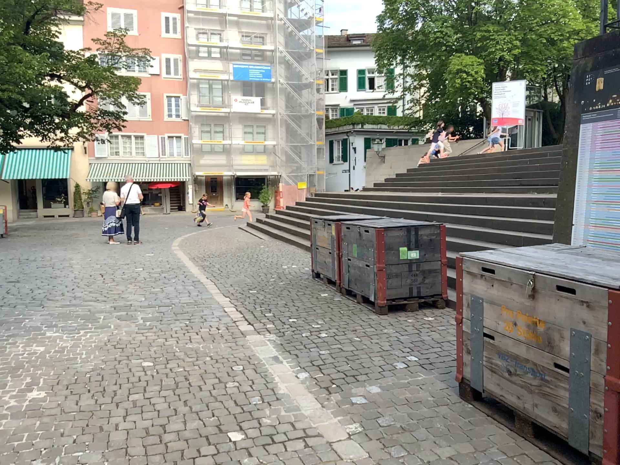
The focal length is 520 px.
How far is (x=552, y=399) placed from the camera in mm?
2594

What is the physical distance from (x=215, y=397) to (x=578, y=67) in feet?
11.2

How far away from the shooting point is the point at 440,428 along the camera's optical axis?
3.06m

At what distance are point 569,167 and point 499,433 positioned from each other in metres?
1.97

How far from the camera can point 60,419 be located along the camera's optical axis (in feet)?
10.6

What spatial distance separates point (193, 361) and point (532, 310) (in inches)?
110

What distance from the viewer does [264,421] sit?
323 cm

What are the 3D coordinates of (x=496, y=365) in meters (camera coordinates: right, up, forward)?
(1.11, -0.77, 2.98)

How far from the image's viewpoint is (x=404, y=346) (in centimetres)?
458

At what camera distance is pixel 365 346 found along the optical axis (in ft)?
15.2

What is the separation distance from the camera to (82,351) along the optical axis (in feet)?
15.1

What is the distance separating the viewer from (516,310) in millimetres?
2803

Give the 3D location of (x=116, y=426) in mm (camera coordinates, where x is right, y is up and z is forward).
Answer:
(-1143, -1173, 3131)

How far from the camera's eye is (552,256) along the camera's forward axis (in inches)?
117

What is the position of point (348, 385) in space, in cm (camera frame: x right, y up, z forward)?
(32, -112, 378)
